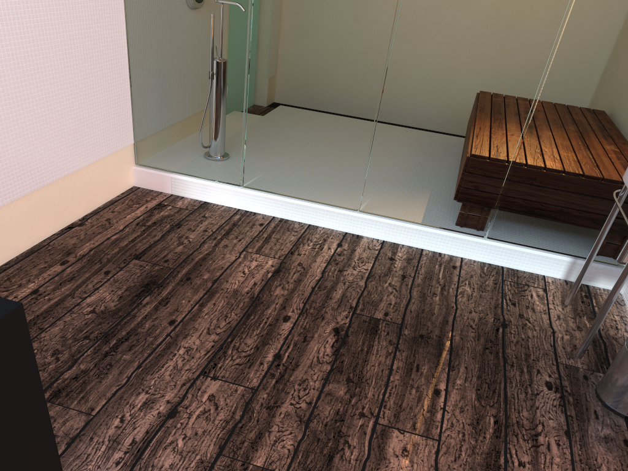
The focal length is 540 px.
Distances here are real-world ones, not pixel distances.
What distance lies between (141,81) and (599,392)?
2622mm

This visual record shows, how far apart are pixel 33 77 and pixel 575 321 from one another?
2.60 meters

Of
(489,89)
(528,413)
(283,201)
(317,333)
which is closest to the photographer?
(528,413)

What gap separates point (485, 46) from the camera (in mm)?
2381

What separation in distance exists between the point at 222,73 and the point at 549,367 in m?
2.06

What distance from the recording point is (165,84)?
2.89 m

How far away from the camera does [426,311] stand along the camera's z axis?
2.42 metres

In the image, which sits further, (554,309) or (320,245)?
(320,245)

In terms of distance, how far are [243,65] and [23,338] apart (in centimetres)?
210

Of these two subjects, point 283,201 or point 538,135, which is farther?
point 283,201

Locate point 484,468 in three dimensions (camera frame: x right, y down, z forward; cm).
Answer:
(54, 67, 172)

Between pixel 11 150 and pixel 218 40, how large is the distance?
1.09m

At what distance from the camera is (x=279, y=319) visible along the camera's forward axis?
2.26 metres

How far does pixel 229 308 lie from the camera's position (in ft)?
7.50

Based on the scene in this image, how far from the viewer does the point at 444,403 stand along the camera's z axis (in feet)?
6.37

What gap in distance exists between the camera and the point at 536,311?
2.51m

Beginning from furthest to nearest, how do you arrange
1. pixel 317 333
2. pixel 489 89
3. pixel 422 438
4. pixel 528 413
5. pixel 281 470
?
pixel 489 89
pixel 317 333
pixel 528 413
pixel 422 438
pixel 281 470

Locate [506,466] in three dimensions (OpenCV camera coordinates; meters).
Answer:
(0.61, 0.67, 1.74)

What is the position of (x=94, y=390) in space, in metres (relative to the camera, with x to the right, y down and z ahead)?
(-0.74, 0.45, 1.82)

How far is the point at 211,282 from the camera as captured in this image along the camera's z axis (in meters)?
2.44

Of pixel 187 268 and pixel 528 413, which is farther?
pixel 187 268

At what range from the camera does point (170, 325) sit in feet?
7.03

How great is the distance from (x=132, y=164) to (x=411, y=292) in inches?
70.6
